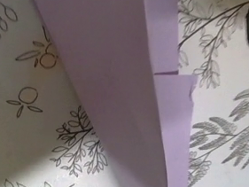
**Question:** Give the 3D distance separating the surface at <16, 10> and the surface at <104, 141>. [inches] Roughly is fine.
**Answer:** Roughly 2 in.

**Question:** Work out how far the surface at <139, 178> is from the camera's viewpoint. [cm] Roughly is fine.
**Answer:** Roughly 12 cm.

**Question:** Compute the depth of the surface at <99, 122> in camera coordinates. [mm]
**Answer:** Roughly 120 mm.

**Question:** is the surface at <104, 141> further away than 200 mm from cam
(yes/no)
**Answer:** No.

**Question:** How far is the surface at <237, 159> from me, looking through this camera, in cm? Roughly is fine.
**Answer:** Roughly 16 cm.

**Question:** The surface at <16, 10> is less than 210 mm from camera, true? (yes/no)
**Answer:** Yes.

